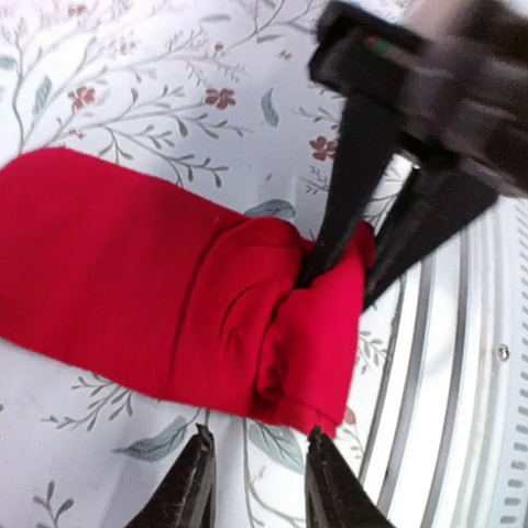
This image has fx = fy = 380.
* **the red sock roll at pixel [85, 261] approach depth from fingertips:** 54 millimetres
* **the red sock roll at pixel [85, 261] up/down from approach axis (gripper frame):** up: 30 millimetres
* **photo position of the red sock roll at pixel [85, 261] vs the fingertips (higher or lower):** higher
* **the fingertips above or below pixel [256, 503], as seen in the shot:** above
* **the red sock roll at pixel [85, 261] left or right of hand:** left
